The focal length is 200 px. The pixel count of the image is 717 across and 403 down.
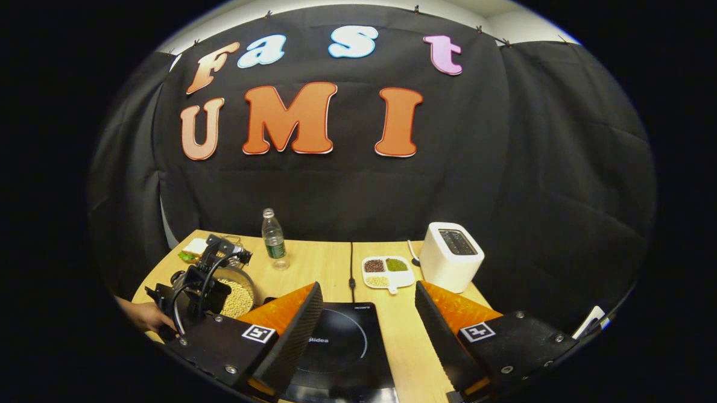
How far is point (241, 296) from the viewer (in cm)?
38.8

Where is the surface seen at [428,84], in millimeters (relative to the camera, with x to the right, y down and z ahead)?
(234, -460, 514)

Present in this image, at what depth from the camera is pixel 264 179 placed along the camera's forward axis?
0.63 meters

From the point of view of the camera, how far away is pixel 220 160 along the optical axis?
589 millimetres

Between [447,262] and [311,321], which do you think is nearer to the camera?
[311,321]

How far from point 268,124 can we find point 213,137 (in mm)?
260

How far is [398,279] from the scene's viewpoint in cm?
52.2

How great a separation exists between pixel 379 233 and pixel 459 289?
1.325 ft

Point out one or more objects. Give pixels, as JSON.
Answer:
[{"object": "cooktop", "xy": [342, 359]}]

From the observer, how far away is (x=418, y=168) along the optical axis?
2.118ft

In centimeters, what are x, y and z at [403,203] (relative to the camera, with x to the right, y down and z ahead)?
(16.6, 0.8, 70.1)

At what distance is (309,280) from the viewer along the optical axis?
0.52 meters

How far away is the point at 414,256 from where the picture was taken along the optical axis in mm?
635

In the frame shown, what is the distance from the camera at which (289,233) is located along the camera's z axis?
73.3 cm

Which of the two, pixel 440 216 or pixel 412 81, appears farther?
pixel 440 216

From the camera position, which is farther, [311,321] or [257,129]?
[257,129]

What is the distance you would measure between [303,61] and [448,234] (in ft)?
2.55

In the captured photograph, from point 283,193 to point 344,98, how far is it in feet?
1.39
